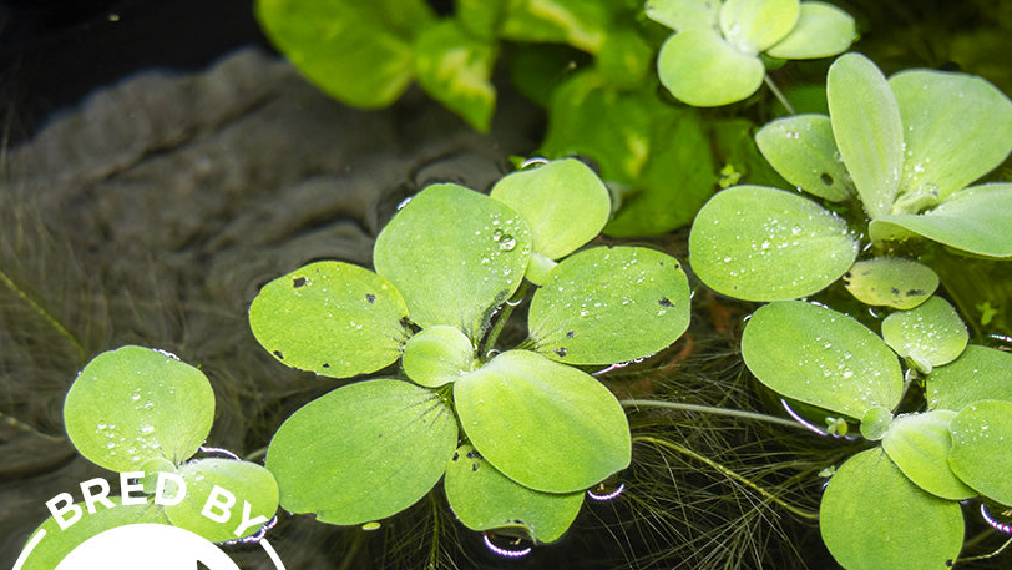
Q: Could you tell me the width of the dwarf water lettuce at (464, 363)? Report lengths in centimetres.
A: Just about 6.1 cm.
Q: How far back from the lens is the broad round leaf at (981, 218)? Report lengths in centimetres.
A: Around 15.8 cm.
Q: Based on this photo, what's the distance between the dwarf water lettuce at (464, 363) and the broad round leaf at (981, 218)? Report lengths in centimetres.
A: I'd say 7.7 cm.
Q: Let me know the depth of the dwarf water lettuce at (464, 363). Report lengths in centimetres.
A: Around 14.9 cm.
